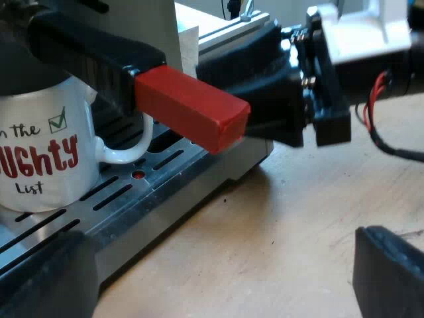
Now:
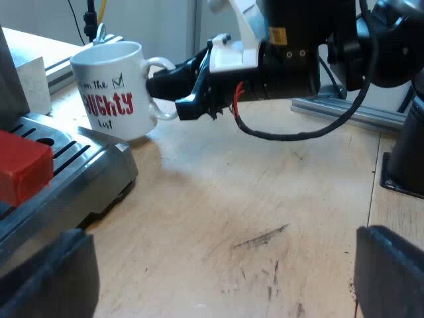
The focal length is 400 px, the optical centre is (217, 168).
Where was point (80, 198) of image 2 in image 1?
[222, 163]
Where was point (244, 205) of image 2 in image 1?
[380, 199]
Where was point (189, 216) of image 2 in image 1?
[319, 200]
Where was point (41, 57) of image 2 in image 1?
[197, 26]
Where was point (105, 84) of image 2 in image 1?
hidden
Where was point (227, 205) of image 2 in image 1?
[361, 196]
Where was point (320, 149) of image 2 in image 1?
out of view
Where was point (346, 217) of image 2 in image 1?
out of view
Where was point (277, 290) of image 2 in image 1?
hidden
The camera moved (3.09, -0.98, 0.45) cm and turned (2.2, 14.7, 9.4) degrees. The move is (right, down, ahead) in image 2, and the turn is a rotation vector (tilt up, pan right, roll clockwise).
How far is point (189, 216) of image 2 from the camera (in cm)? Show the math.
Same point in image 1: (319, 200)
Lens distortion: small
With the camera's turn undone = (319, 200) rotated by (-2.2, -14.7, -9.4) degrees = (220, 206)
Shift in x = 220 − 189 = 31 px
Pixels from centre = 220 − 217 = 3 px
Depth = (focal length × move right − pixels from centre × move ahead) / shift = (400 × 3.09 − 3 × 0.45) / 31 = (1236 − 1.35) / 31 = 1234.65 / 31 = 39.8 cm
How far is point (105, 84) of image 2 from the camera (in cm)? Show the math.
Same point in image 1: hidden, so can't triangulate
Depth by eye ≈ 43.1 cm
